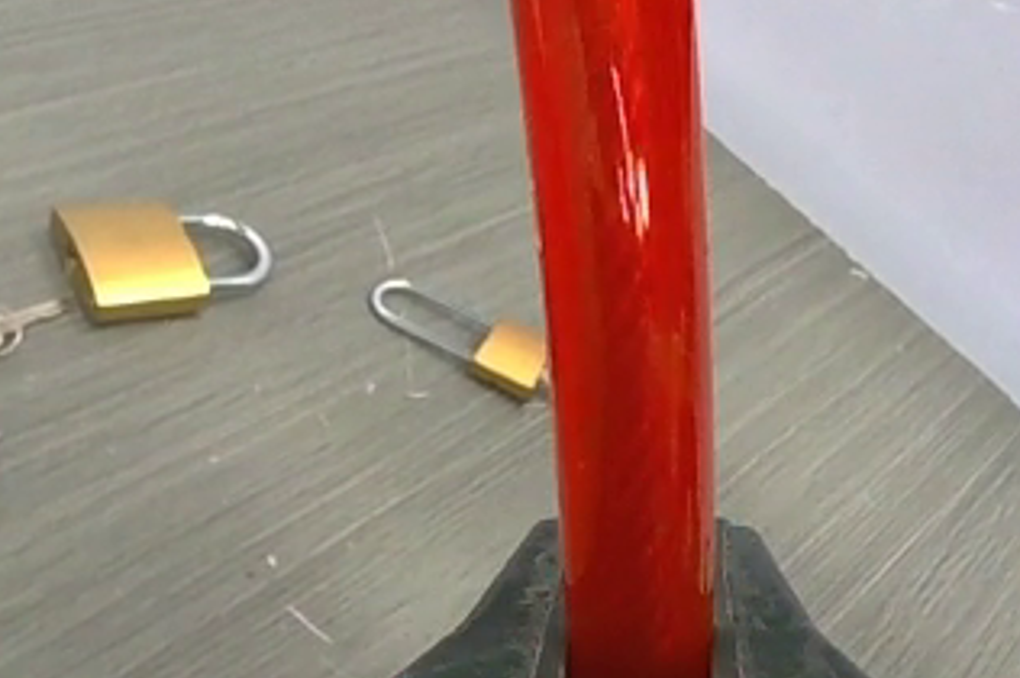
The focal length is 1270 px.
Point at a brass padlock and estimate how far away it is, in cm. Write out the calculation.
Pixel: (137, 259)
Endpoints: (66, 263), (272, 263)
Apparent span = 272 - 66 = 206 px
Actual span ≈ 7.3 cm
Distance from the camera = focal length · actual span / apparent span = 1270 · 7.3 / 206 = 45.0 cm
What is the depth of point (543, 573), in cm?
12.3
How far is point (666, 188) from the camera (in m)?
0.09
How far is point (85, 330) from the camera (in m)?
0.42
